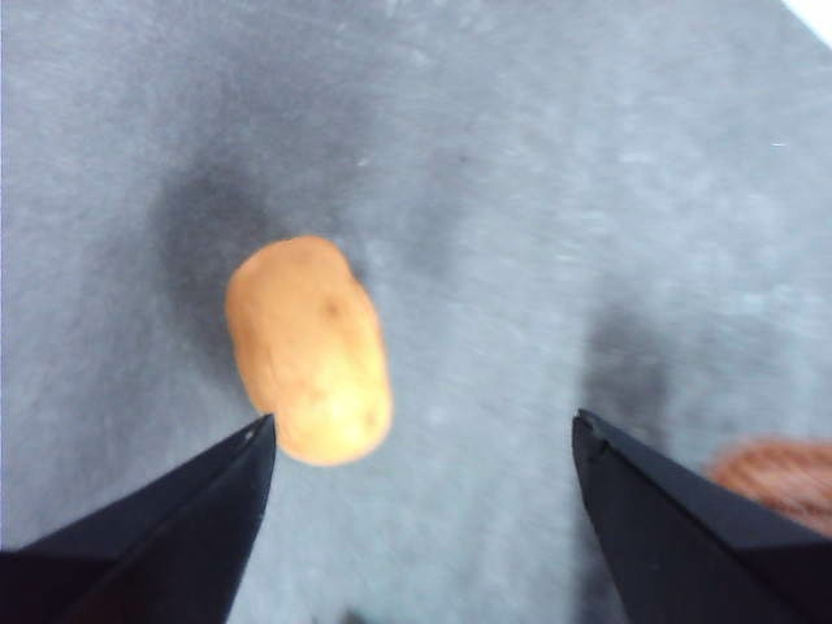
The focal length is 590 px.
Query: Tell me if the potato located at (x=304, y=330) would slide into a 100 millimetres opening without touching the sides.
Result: yes
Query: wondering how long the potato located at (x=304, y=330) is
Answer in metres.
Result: It comes to about 0.093 metres.
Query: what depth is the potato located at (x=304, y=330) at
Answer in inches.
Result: About 8.9 inches from the camera.
